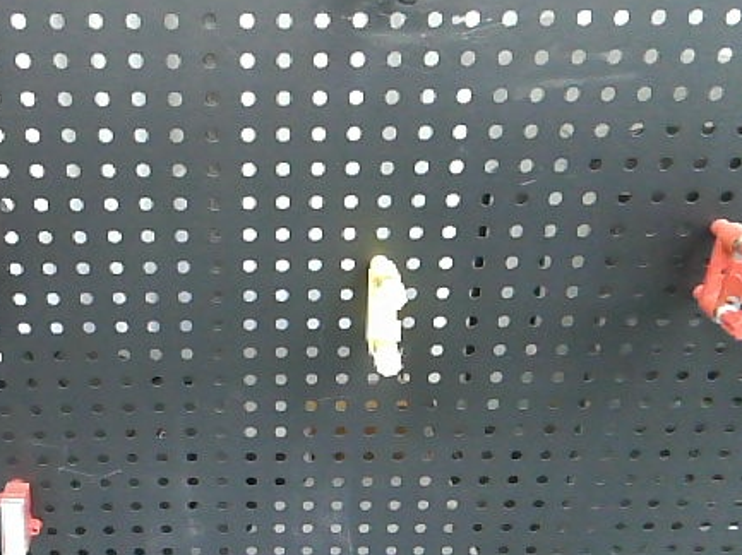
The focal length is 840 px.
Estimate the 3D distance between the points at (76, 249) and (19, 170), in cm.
4.3
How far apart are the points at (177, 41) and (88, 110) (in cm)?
4.9
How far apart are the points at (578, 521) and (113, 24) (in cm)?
35.4
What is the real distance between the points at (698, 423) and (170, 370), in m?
0.28
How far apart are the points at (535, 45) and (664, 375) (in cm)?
18.5
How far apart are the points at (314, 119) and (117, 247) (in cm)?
10.8
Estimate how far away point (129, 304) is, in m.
0.41
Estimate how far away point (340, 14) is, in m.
0.35
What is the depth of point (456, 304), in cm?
41.3
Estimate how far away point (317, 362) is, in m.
0.43
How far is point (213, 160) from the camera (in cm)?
38.1
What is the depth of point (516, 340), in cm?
42.5
